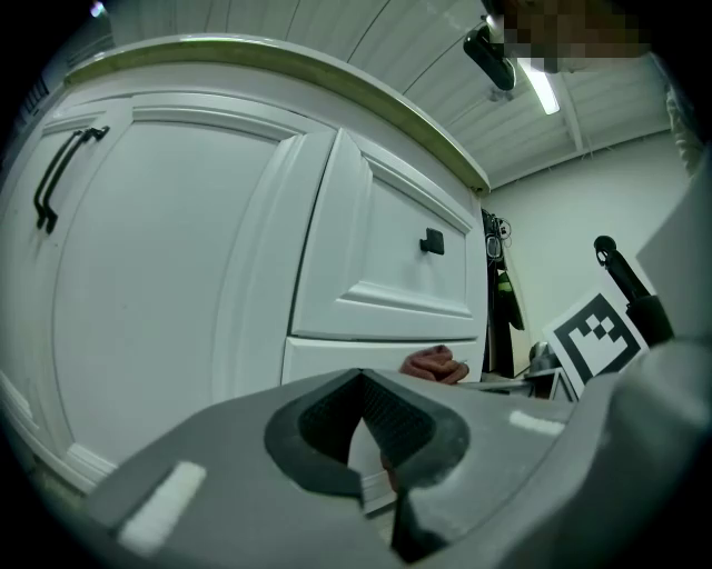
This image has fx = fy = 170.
**From where this photo was taken, how far away is the spot at pixel column 298, row 371? (in centimeters)**
about 11.3 centimetres

**Based on this photo, what's the distance between the spot at pixel column 216, row 260 and the spot at pixel column 214, row 213? (in centimeters)**
about 3.8 centimetres

**The spot at pixel column 266, row 215 and the spot at pixel column 411, row 411: which is further from the camera?**
the spot at pixel column 266, row 215

**Nearer to camera: the spot at pixel column 266, row 401, or the spot at pixel column 214, row 213?**
the spot at pixel column 266, row 401

**Check whether the distance from the camera to the spot at pixel column 345, row 347 is below 7.2 centimetres. Yes or no?**
no

**Could you estimate how far the spot at pixel column 216, row 260 is from the camera? (in centimeters)**
about 9.9 centimetres

**What's the spatial distance between the spot at pixel column 266, row 215 and the spot at pixel column 298, row 371? (in centimeters)**
about 12.2 centimetres

